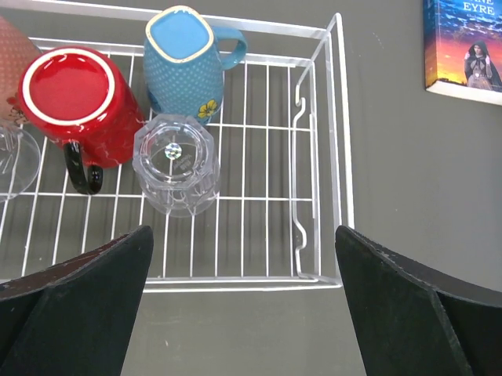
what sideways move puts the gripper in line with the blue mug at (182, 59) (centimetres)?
5.1 centimetres to the left
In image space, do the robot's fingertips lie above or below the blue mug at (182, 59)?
below
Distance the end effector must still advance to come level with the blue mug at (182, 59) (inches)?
6.3 inches
